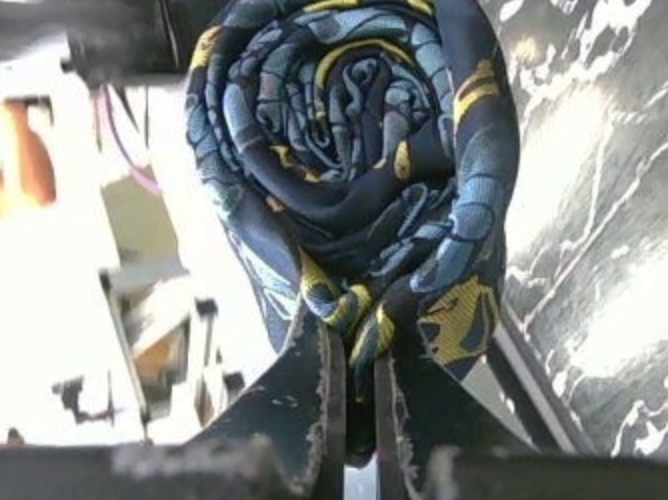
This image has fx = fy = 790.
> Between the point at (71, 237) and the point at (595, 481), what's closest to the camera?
point at (595, 481)
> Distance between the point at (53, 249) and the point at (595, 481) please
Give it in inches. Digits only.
101.2
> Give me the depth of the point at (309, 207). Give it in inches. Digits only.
5.3
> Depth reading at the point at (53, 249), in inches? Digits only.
96.5
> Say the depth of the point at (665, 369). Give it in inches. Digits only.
12.1
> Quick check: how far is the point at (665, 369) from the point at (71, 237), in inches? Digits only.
93.1
